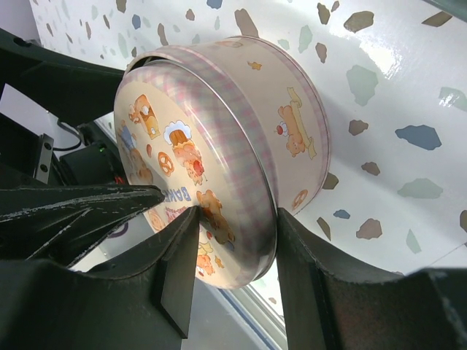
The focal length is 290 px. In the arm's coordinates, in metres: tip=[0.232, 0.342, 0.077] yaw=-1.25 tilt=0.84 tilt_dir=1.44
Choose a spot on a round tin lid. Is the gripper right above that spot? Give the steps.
Round tin lid: pixel (182, 142)
Spot straight below the gripper: (236, 213)
Offset right in the picture ≈ -0.016 m
Offset up in the picture ≈ 0.040 m
Picture right, in the arm's axes = (cos(yaw), sin(yaw)) = (cos(-1.25), sin(-1.25)) = (0.315, -0.949)
Picture up, in the arm's axes = (-sin(yaw), cos(yaw)) = (0.949, 0.315)
Move = offset right × picture right + offset up × picture up = -0.016 × (0.315, -0.949) + 0.040 × (0.949, 0.315) = (0.033, 0.028) m
New position = tip + move = (0.232, 0.342) + (0.033, 0.028) = (0.265, 0.370) m
Length of the move = √(0.033² + 0.028²) = 0.043 m
Lined up (within 0.02 m)? 0.043 ≥ 0.02, so no
